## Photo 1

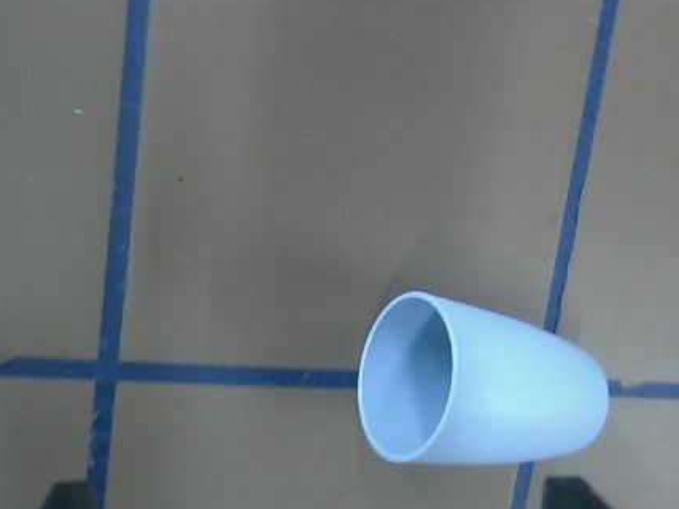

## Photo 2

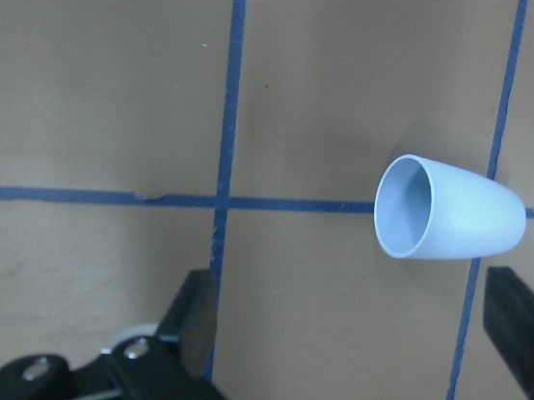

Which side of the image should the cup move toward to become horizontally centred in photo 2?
left
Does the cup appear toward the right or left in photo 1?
right
